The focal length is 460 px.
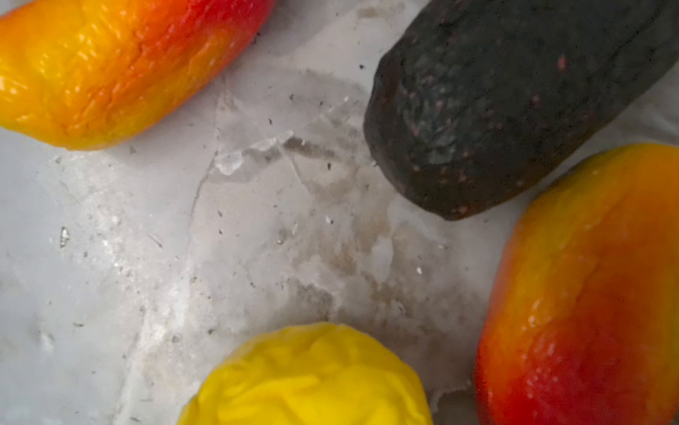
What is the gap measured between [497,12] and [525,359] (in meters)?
0.07

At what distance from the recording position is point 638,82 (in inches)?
4.16

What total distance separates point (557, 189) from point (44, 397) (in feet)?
0.52

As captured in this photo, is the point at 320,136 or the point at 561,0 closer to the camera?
the point at 561,0

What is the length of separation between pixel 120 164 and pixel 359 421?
0.10 metres

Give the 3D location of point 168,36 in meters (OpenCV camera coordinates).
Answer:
(-0.041, -0.039, 0.109)

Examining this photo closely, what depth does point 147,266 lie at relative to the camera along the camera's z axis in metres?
0.14

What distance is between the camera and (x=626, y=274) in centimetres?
10.4

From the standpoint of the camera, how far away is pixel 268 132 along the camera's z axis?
0.461ft

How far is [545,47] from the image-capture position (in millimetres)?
99

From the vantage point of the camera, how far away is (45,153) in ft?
0.45

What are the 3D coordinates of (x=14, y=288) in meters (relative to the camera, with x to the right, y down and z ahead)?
(-0.101, 0.022, 0.136)

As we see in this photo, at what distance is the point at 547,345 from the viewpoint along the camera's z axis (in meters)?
0.11

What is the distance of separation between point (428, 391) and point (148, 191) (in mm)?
103

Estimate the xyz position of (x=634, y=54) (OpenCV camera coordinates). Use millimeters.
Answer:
(61, -30, 102)

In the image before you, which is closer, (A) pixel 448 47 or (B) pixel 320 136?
(A) pixel 448 47

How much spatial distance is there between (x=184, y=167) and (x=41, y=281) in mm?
55

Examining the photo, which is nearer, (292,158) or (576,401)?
(576,401)

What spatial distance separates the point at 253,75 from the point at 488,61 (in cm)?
7.1

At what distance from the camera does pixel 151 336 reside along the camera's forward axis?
13.7 centimetres

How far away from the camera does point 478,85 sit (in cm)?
9.9
